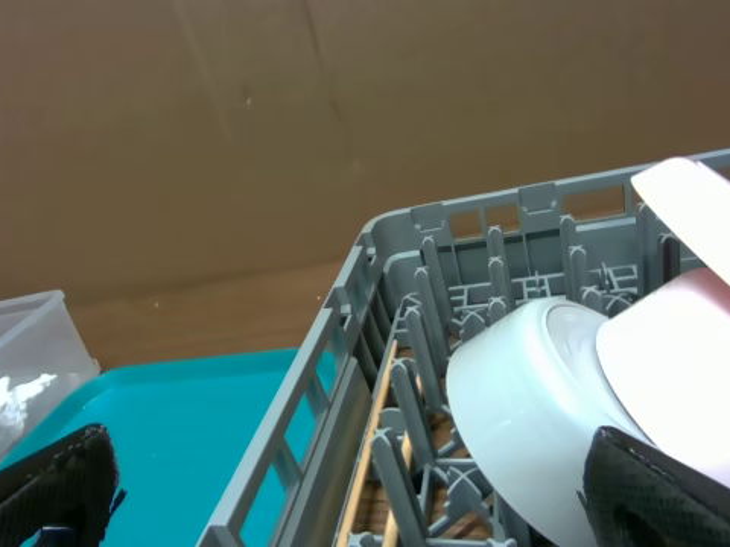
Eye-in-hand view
Q1. how far the grey rack at x=476, y=275 from gripper fingers
[centimetres] Digits only.
A1. 37.2

Q2. Figure out the distance from the fingertips to the teal tray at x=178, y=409. [centimetres] Digits only.
A2. 40.0

